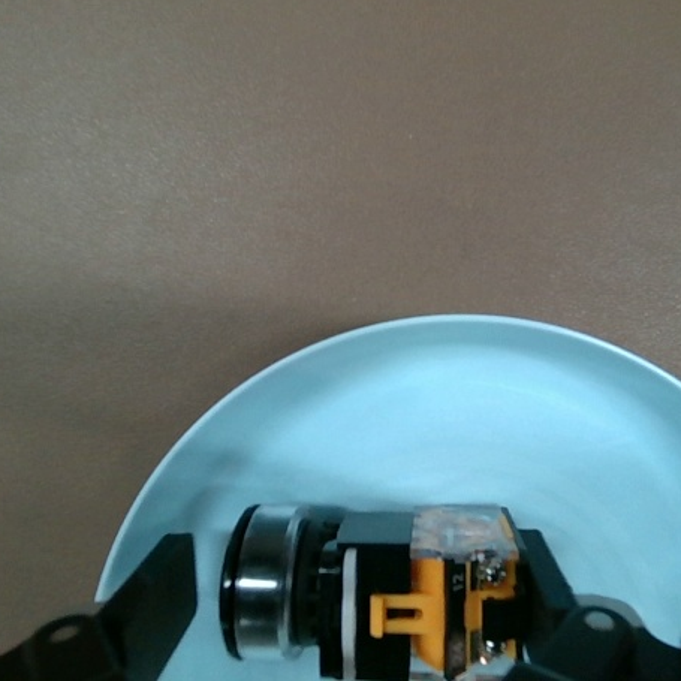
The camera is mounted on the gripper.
I can touch the light blue plate seen at (662, 512) with my fingertips by moving 81 mm to the right, 15 mm up and 11 mm back.
